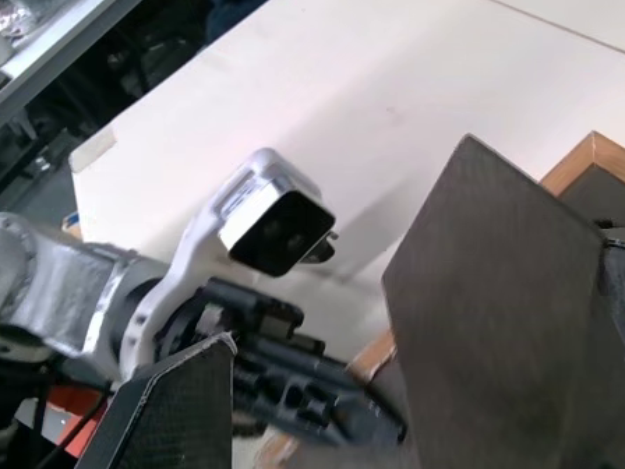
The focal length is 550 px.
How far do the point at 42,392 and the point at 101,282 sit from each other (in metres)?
0.09

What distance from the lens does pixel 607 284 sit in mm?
88

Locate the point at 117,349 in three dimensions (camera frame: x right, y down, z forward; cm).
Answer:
(-7.9, 4.8, 22.9)

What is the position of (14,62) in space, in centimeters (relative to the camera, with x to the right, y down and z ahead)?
(-51.9, -30.0, 102.4)

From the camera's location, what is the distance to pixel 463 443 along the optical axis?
129mm

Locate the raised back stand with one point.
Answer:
(504, 330)

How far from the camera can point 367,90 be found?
0.43 m

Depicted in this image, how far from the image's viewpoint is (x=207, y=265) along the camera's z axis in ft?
0.74

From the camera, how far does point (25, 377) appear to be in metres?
0.28

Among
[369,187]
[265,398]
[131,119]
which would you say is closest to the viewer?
[265,398]

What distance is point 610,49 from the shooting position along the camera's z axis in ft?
1.13

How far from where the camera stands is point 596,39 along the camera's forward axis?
356 millimetres

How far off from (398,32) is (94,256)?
33.2cm

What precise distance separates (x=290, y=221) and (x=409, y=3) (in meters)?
0.35

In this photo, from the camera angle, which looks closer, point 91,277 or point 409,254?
point 409,254

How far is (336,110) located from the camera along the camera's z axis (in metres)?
0.43

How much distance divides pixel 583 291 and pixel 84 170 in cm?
52.3
